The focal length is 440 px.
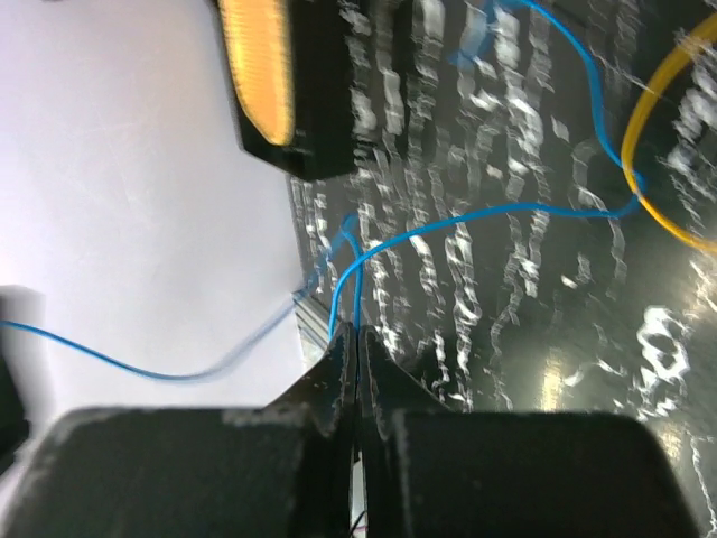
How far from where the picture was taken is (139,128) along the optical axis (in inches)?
23.06

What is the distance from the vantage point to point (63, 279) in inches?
23.95

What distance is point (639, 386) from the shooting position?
259 millimetres

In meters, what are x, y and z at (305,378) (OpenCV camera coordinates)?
(-0.013, 0.023, 0.096)

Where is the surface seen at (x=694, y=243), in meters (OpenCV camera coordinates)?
(0.160, -0.015, 0.210)

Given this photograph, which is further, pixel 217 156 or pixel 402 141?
pixel 217 156

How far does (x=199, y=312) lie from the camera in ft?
2.393

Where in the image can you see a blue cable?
(466, 218)

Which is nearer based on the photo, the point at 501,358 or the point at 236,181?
the point at 501,358

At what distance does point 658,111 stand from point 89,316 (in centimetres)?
71.4

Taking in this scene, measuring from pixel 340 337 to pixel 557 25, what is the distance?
0.711ft

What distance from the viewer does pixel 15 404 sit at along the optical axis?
18.6 cm

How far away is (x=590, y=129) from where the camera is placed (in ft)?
0.774

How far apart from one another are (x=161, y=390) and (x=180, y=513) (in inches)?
31.92

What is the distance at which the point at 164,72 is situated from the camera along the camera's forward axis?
1.884ft

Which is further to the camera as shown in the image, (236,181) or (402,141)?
(236,181)

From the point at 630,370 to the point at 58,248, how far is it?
670 mm

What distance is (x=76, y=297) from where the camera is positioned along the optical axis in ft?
2.055
